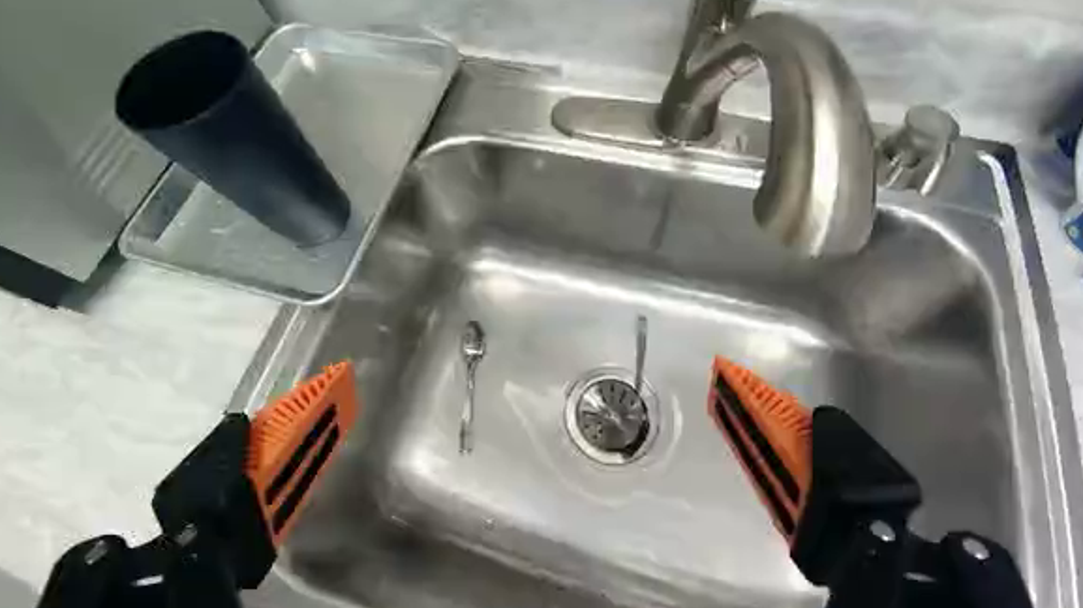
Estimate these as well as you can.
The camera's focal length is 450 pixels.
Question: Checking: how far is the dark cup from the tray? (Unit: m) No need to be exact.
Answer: 0.22 metres

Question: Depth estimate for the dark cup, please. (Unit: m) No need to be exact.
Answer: 0.30 metres

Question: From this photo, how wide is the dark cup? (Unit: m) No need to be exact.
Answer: 0.08 metres

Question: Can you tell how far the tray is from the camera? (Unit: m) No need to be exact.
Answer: 0.49 metres

